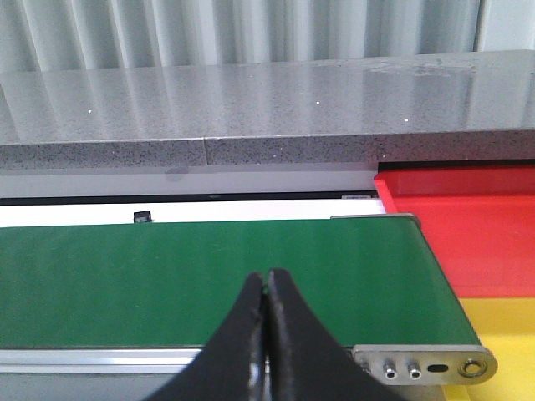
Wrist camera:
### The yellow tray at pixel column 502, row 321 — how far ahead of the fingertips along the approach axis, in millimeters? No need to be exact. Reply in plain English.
Estimated 173 mm.

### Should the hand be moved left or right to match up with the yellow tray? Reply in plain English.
right

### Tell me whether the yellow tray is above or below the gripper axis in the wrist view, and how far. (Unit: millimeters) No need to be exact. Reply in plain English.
Roughly 140 mm down.

